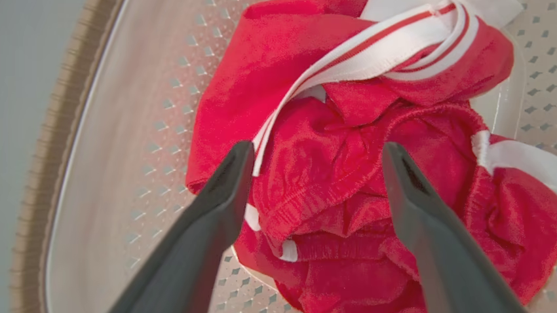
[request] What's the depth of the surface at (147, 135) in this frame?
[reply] Approx. 21.0cm
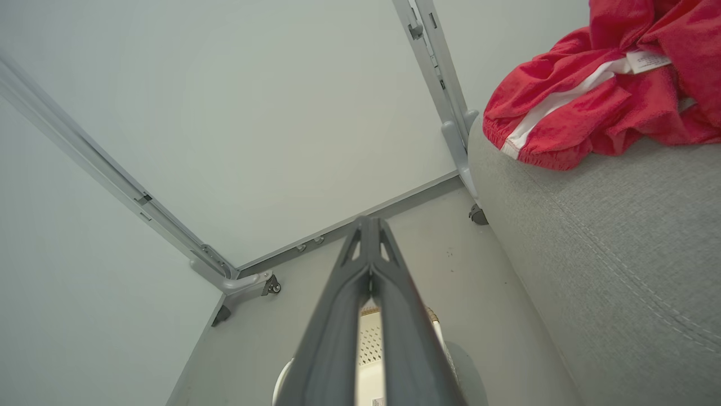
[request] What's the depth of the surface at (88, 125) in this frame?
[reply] Approx. 84.8cm
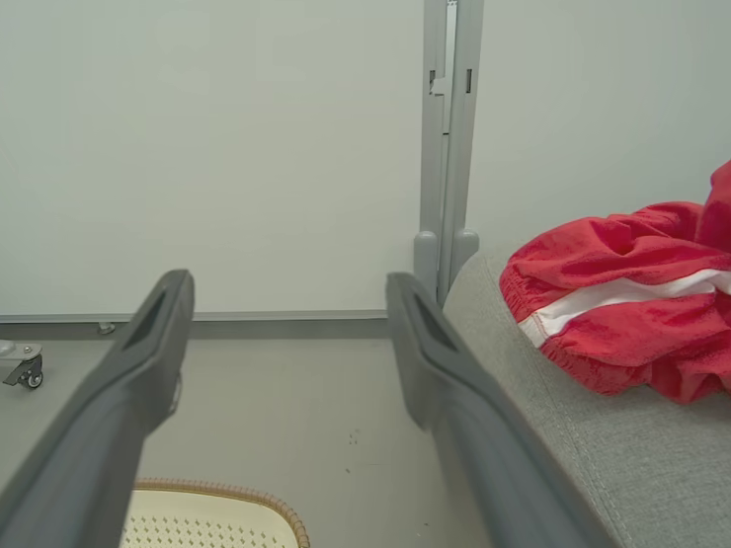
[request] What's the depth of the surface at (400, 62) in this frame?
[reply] Approx. 80.9cm
